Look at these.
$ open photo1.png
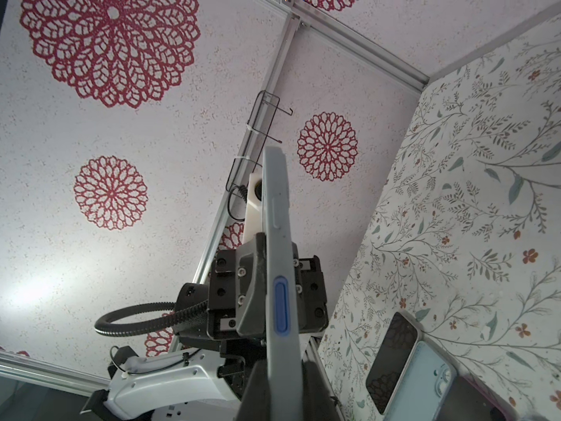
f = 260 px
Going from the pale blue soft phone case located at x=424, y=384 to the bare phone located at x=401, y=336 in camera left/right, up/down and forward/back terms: 0.2 in left, 1.5 in up and 2.5 in forward.
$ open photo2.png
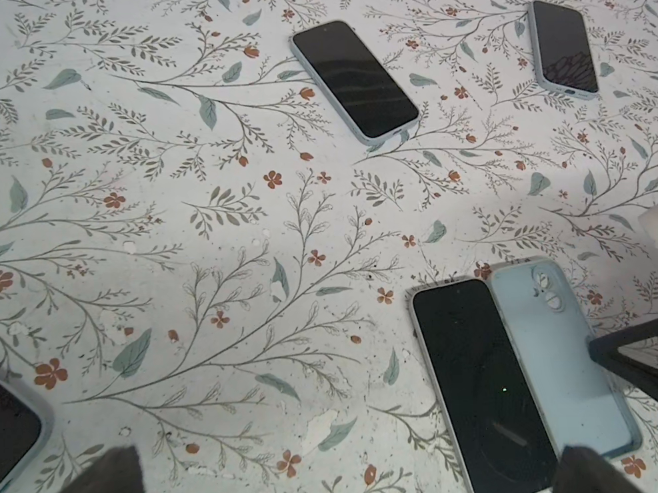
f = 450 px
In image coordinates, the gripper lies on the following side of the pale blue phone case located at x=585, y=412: left.
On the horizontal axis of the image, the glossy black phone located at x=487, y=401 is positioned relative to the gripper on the right.
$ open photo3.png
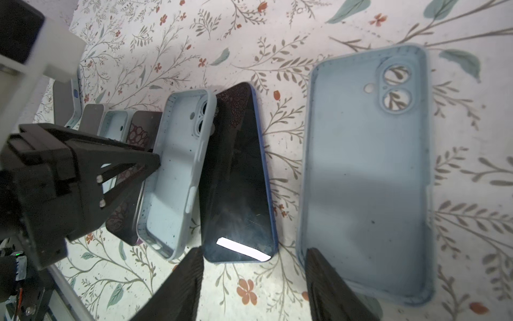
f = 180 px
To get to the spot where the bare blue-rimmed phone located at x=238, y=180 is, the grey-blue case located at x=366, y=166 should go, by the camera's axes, 3.6 in left, 0.5 in down and 1.3 in forward.
